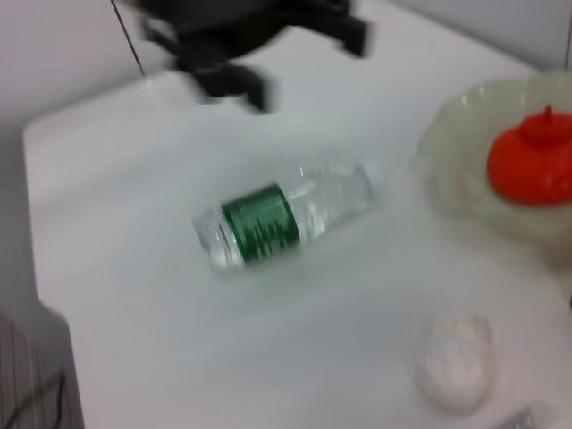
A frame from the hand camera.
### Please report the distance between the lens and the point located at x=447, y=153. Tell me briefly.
Looks like 0.495m.

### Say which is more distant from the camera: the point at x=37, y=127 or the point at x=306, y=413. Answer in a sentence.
The point at x=37, y=127, it's more distant.

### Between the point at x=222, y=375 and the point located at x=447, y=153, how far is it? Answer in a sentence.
I get 0.277m.

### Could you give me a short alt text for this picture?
A clear plastic bottle with a green label lies on a white table near a pale bowl holding a red object.

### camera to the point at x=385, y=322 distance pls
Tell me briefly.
Roughly 0.418m.

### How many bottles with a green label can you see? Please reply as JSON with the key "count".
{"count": 1}

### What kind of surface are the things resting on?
They are resting on a smooth white tabletop.

